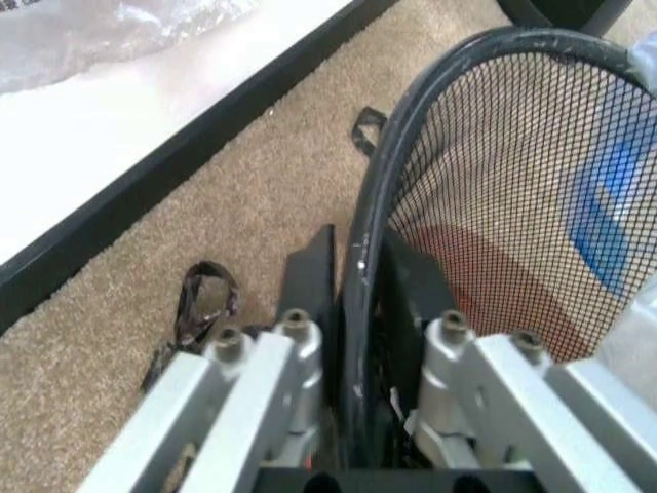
**Question:** How far is point (x=116, y=376) from me, looking through this camera? A rough figure will do.
**Answer:** Around 11 inches.

**Question:** What's the camera's distance to point (x=217, y=106)? A rough figure will do.
**Answer:** The camera is 13 inches from point (x=217, y=106).

**Question:** Range to point (x=265, y=87)? A rough figure will do.
**Answer:** 15 inches.

**Question:** Where along the depth axis is point (x=372, y=81), counting from the camera? A rough figure will do.
**Answer:** Estimated at 19 inches.

**Question:** depth from camera for point (x=93, y=171)
A rough figure will do.
**Answer:** Roughly 11 inches from the viewpoint.

